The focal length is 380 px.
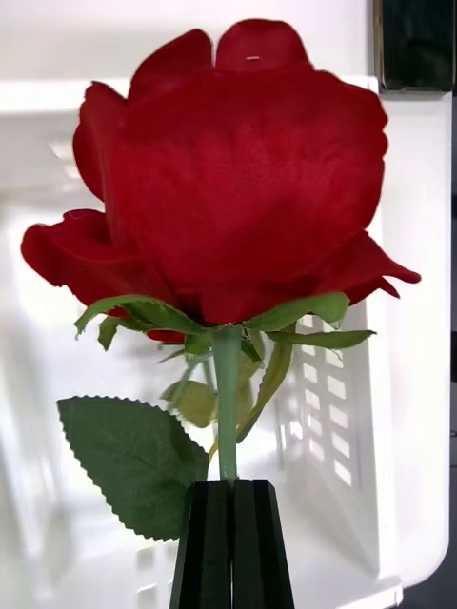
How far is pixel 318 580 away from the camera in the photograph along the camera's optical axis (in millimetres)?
285

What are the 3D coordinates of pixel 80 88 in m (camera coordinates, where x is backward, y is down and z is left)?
(-0.182, -0.107, 0.070)

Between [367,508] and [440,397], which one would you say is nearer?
[367,508]

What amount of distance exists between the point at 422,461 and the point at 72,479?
359 millimetres

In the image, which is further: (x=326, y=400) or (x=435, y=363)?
(x=435, y=363)

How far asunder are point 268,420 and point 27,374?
21.3 cm

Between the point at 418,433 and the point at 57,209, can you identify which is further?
the point at 418,433

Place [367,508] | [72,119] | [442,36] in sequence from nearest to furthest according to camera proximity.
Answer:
[72,119]
[367,508]
[442,36]

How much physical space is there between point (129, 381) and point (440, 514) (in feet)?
1.266

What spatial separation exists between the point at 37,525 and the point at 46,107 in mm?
294

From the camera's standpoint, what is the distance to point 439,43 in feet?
1.100

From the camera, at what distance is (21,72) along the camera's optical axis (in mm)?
279

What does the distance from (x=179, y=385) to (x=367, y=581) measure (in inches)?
8.08

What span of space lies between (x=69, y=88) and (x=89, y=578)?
35.5 cm

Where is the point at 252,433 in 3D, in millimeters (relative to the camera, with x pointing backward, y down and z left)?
(-348, 119, -27)

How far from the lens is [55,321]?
300 millimetres

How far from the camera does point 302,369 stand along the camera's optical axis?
0.338 metres

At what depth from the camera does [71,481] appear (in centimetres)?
31.7

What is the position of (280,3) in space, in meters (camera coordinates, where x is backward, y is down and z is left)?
(-0.313, -0.256, -0.048)

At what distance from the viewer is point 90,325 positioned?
1.004 feet

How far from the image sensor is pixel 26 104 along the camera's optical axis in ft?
0.586

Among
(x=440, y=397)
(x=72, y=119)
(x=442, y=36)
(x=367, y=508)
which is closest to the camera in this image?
(x=72, y=119)

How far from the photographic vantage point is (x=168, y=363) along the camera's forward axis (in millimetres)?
322
